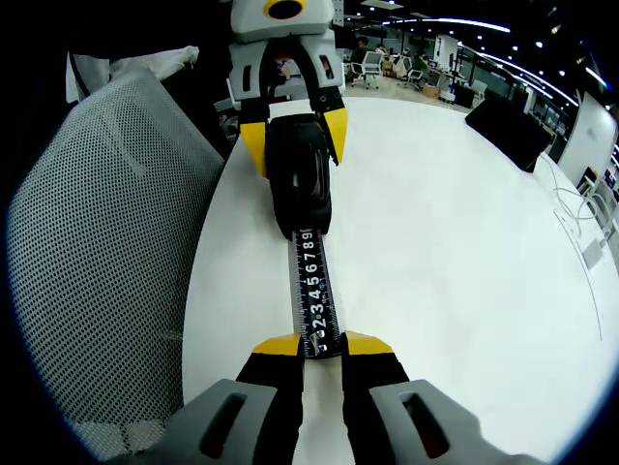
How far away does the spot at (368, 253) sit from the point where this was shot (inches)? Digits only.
6.4
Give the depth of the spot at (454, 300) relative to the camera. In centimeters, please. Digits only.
13.1
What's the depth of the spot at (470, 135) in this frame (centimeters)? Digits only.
32.7
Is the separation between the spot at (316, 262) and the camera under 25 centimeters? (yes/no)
Yes.
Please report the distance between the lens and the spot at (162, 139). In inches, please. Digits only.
6.7
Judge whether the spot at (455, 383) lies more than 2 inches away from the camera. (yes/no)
Yes.
